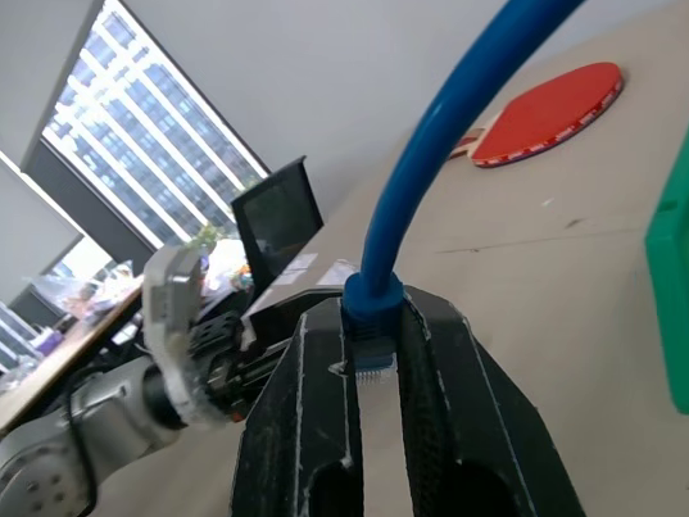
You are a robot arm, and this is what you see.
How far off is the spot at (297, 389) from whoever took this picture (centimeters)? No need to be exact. 7
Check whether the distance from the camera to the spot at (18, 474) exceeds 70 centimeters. no
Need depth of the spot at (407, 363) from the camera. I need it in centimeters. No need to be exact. 8
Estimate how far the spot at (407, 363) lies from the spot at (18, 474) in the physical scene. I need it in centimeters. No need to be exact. 30
